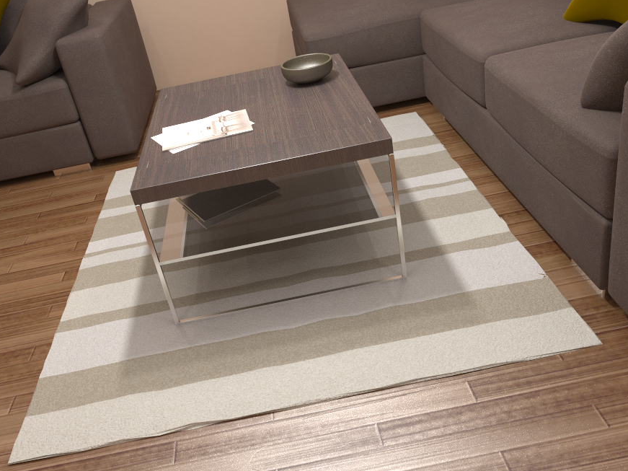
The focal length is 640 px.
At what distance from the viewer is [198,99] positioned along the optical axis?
9.02ft

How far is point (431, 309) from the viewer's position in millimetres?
2155

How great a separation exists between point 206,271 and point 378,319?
796 mm

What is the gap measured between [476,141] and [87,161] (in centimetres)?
222

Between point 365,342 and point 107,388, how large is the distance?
851 millimetres

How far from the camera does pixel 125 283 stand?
2.60 metres

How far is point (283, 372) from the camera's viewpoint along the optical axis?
6.59 feet

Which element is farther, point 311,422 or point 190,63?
point 190,63

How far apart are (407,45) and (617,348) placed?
7.34 ft

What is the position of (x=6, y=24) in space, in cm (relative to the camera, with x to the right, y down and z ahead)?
(-193, -132, 396)

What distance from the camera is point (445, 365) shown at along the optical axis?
192 cm

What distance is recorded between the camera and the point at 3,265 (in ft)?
9.63

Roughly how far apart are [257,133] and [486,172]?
120cm

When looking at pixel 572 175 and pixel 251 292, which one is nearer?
pixel 572 175

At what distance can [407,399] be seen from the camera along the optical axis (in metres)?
1.84

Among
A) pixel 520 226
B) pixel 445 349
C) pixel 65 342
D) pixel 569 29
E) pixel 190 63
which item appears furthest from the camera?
pixel 190 63

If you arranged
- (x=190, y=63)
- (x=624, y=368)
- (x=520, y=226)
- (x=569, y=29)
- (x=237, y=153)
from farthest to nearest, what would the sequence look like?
(x=190, y=63), (x=569, y=29), (x=520, y=226), (x=237, y=153), (x=624, y=368)

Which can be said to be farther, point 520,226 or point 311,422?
point 520,226

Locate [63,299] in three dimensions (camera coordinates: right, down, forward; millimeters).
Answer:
(-1025, 262, 2596)

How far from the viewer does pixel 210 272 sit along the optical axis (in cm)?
258

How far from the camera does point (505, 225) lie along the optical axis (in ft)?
8.31

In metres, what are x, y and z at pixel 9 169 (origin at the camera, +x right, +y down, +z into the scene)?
(-1.78, -0.39, 3.70)
